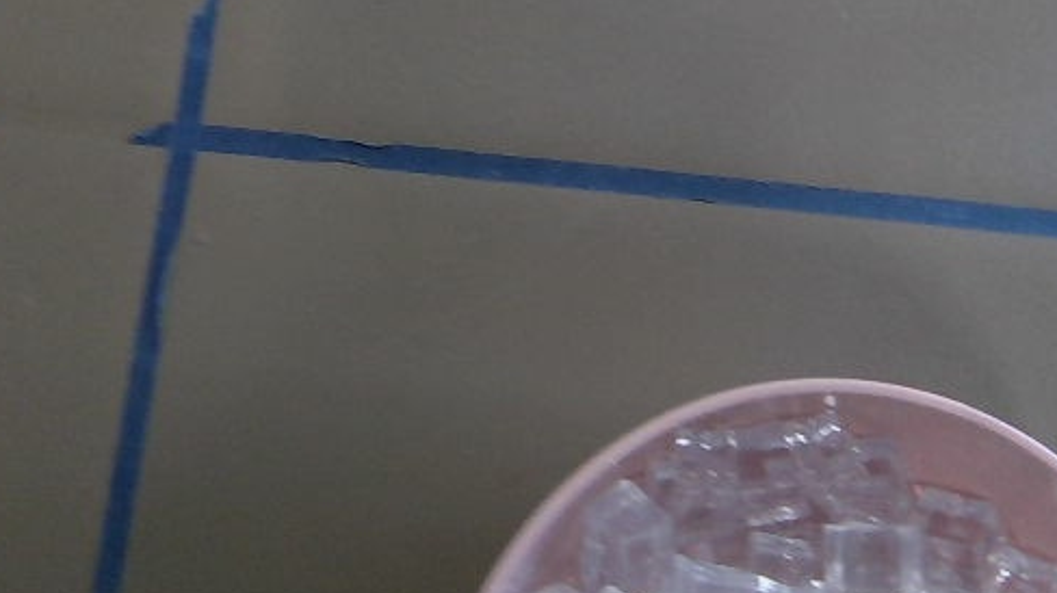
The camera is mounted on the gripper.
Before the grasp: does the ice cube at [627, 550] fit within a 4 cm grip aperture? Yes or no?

yes

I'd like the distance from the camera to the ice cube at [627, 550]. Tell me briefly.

Somewhere near 30.8 cm.

